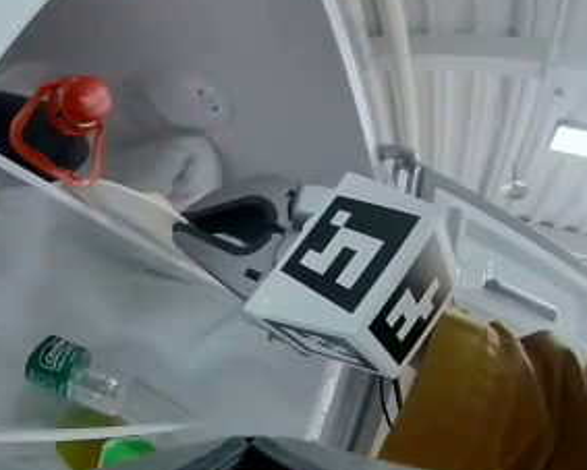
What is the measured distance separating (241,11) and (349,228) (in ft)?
0.812

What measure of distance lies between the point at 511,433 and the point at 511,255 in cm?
36.5

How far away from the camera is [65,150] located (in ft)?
0.575

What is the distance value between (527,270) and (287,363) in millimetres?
411

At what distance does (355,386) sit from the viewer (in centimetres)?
36.2

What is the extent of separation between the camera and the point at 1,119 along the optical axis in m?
0.162

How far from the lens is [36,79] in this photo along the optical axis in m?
0.358

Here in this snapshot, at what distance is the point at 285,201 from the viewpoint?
21.5 cm

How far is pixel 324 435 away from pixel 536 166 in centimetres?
260.5

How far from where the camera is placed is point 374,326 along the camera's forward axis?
0.118m

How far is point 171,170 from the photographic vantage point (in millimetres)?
426

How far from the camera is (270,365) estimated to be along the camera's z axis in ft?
1.359

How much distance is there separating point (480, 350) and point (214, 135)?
0.418m

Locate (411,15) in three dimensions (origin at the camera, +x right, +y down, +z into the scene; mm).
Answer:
(639, -1173, 1510)

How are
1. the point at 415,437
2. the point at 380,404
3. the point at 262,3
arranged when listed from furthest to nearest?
the point at 380,404, the point at 262,3, the point at 415,437

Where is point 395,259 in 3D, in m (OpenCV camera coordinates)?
(0.040, 0.009, 0.123)

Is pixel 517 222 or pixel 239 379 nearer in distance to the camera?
pixel 239 379

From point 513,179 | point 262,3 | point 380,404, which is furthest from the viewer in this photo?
point 513,179

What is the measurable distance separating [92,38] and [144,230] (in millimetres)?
258

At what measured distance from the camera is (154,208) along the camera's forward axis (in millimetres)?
236

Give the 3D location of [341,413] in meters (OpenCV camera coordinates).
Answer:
(0.064, 0.220, 0.352)

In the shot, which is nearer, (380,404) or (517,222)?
(380,404)

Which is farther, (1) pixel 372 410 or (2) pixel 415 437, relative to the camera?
(1) pixel 372 410
